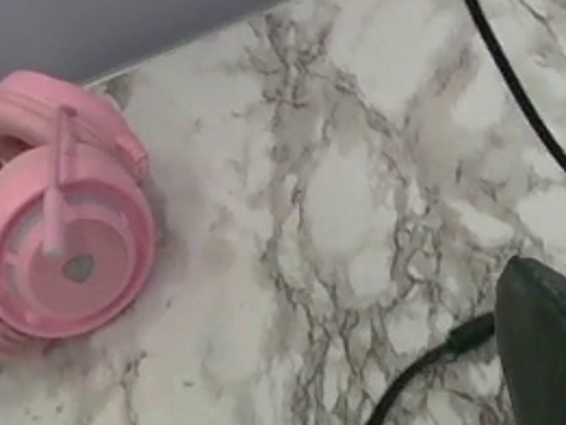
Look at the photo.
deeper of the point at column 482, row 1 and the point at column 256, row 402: point at column 482, row 1
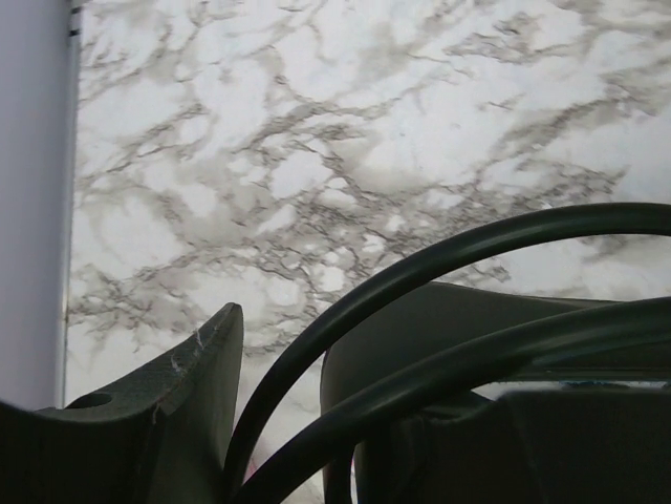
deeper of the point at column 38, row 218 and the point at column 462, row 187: point at column 38, row 218
